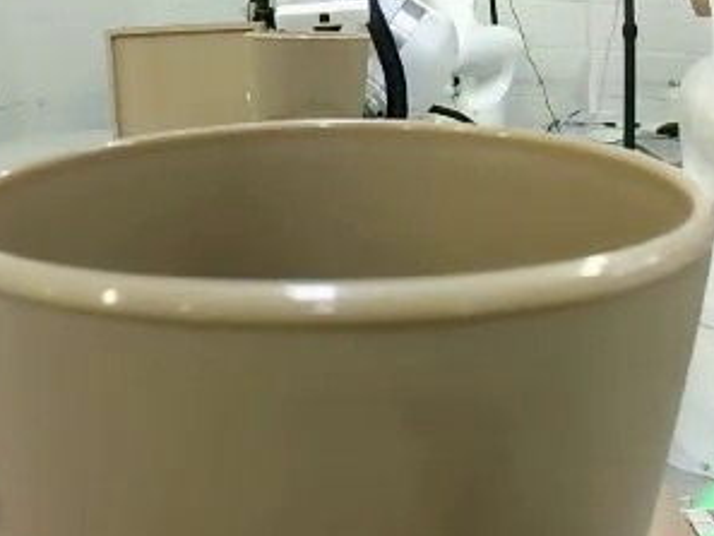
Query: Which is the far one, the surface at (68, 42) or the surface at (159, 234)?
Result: The surface at (68, 42).
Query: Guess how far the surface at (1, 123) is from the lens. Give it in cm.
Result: 329.3 centimetres.
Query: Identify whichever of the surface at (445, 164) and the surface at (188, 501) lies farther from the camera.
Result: The surface at (445, 164).
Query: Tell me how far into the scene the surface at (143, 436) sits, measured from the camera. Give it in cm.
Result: 6.0 centimetres.
